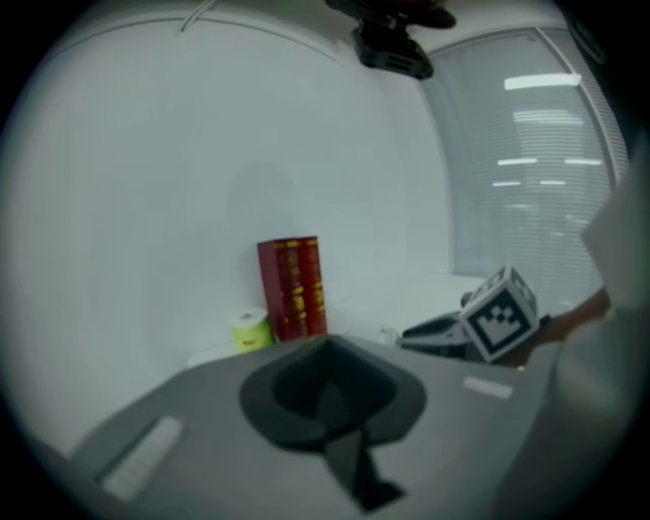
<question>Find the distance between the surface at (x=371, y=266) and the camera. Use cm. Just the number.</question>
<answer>73.3</answer>
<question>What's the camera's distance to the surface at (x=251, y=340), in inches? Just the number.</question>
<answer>11.6</answer>
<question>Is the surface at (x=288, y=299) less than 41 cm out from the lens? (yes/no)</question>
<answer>Yes</answer>
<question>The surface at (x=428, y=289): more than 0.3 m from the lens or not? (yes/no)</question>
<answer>Yes</answer>
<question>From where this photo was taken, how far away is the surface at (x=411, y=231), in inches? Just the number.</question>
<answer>37.3</answer>
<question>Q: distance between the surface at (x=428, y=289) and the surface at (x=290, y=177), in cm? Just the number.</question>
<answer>73.4</answer>
